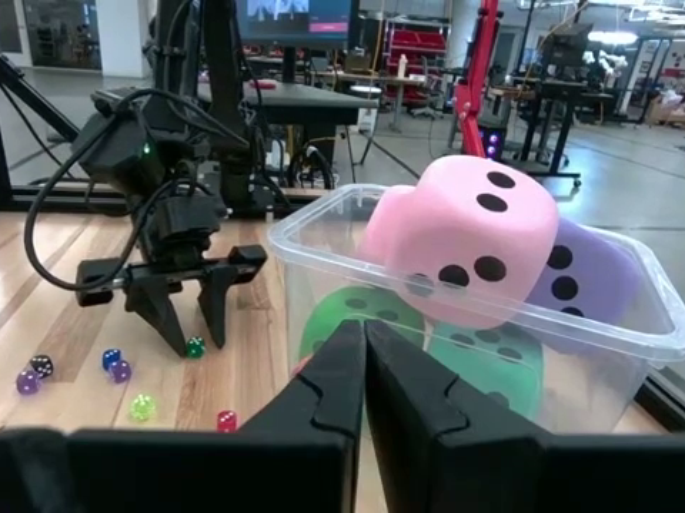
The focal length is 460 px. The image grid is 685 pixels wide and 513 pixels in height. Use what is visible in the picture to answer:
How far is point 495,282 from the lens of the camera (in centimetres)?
25.9

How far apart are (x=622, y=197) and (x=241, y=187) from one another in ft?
14.951

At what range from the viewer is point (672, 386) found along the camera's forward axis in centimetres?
43.8

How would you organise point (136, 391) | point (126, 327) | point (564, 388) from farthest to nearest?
1. point (126, 327)
2. point (136, 391)
3. point (564, 388)

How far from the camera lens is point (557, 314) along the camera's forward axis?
0.839 ft

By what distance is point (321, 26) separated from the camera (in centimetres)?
103.8

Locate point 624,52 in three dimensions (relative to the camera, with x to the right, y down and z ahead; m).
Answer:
(3.053, -2.224, 5.181)

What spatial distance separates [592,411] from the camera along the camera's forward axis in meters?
0.278

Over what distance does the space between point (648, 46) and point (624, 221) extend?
2.781m

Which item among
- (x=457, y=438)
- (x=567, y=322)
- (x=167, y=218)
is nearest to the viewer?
(x=457, y=438)

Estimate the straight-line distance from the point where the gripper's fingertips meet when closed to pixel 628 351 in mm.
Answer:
193

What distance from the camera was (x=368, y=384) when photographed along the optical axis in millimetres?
92

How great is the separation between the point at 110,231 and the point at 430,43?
4912 mm

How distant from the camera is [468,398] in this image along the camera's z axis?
2.69 inches

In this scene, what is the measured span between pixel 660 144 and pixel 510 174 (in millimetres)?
6552

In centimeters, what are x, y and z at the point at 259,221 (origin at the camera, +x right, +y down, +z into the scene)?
(-13.4, -5.6, 73.9)

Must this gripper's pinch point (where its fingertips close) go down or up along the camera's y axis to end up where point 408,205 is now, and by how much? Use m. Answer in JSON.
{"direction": "up", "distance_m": 0.048}

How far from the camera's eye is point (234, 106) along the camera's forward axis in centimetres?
64.7

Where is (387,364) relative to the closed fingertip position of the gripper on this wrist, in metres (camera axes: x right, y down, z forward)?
(0.003, 0.000, -0.028)

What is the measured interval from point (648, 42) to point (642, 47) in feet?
0.226

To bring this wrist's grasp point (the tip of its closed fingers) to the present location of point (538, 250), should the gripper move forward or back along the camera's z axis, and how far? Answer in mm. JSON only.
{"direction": "forward", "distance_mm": 144}

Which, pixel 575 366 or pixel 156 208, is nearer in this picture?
pixel 575 366

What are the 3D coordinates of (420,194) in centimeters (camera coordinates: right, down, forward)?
(4.3, -3.5, 26.5)

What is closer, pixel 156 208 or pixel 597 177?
pixel 156 208

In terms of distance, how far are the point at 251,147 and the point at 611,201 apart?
435.1 centimetres

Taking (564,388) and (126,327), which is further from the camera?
(126,327)

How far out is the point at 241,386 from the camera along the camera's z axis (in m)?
0.391
